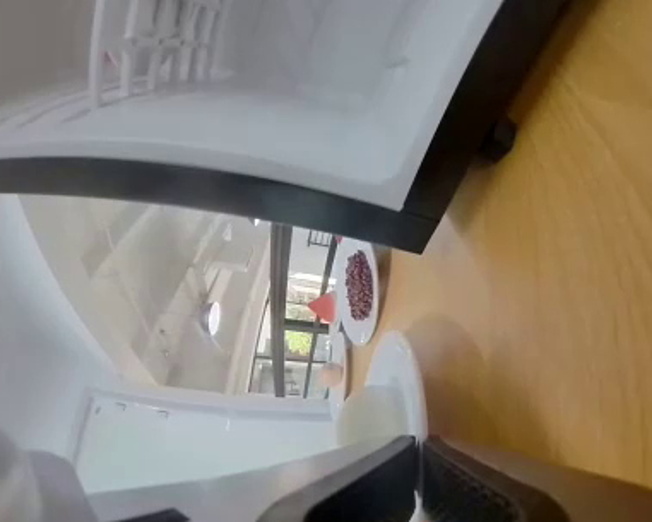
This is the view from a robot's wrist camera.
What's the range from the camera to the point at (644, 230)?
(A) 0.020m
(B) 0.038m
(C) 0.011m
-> B
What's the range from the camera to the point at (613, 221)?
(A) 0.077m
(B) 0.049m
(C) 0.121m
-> B
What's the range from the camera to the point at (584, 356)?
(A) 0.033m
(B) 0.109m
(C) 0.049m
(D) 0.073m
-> C
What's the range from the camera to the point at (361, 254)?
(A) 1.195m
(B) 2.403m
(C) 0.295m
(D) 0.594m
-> C
